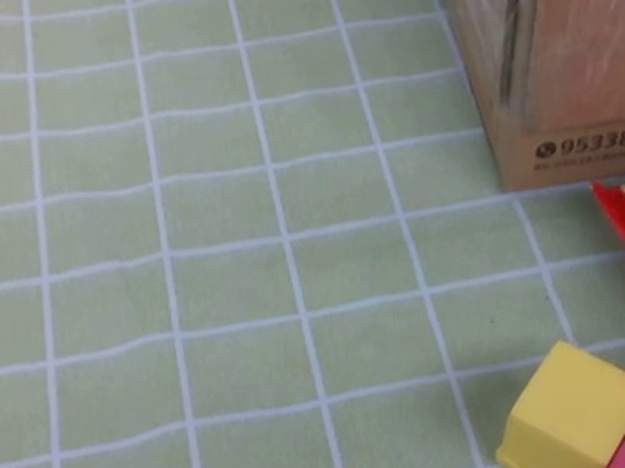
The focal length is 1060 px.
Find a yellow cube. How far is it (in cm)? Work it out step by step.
Location: (571, 421)
Endpoints: (521, 394), (615, 449)
Size in pixels = √((615 − 521)² + (449 − 394)²) = 109 px
Physical size ≈ 3.4 cm
Depth = focal length × physical size / size in pixels = 1060 × 3.4 / 109 = 33.1 cm
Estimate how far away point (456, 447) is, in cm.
37.6
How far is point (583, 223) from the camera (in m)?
0.435
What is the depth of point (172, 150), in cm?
46.5
